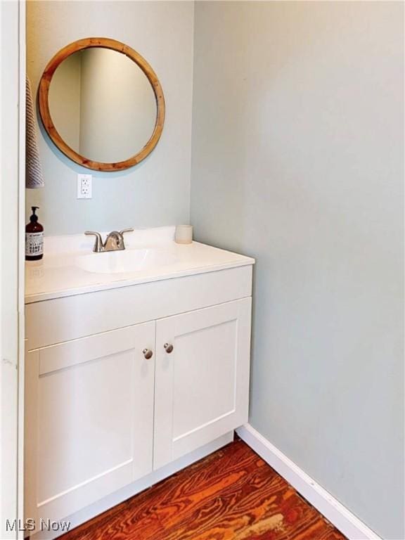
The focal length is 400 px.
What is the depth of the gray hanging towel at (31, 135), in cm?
139.2
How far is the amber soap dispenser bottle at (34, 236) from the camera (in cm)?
153.0
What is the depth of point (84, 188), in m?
1.760
